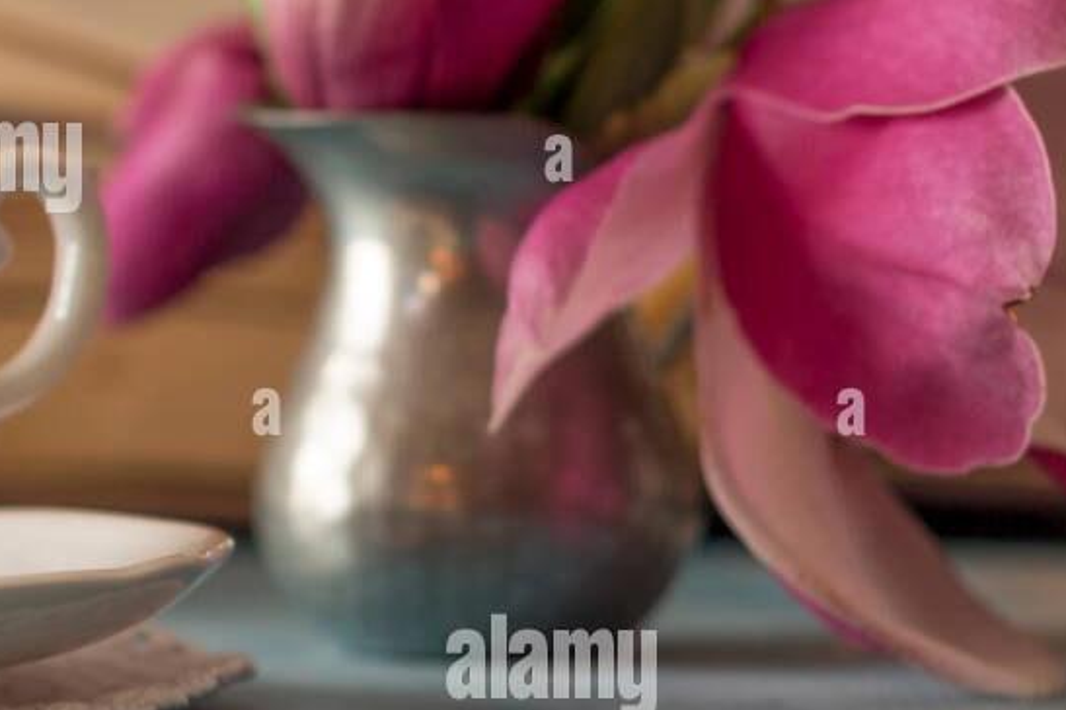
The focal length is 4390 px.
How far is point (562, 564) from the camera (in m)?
0.589
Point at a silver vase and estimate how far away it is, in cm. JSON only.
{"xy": [418, 410], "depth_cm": 59.3}
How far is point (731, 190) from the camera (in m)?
0.560
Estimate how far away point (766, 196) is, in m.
0.555
